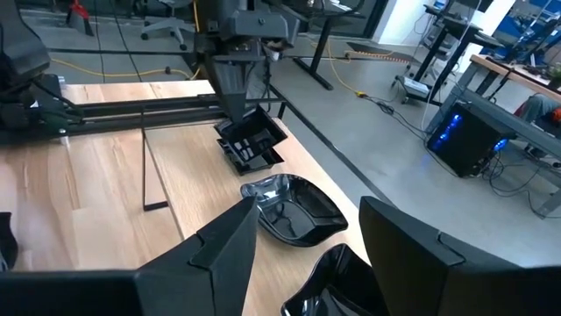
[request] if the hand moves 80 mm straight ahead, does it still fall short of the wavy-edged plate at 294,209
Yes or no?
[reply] yes
